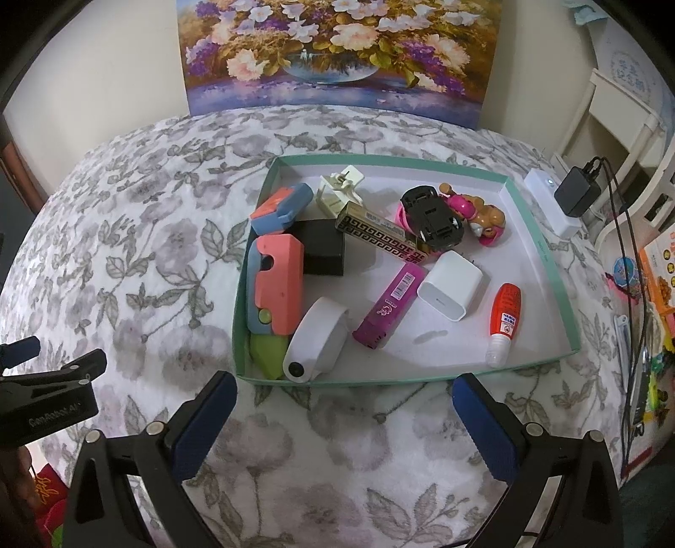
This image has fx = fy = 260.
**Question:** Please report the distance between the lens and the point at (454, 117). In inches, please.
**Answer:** 14.2in

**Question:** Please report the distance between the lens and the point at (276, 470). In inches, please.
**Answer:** 5.9in

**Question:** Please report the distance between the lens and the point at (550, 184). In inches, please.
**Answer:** 10.7in

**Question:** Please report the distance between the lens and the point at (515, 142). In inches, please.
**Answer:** 14.8in

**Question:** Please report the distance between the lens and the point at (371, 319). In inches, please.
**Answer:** 7.5in

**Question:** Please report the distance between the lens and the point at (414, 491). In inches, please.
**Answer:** 5.7in

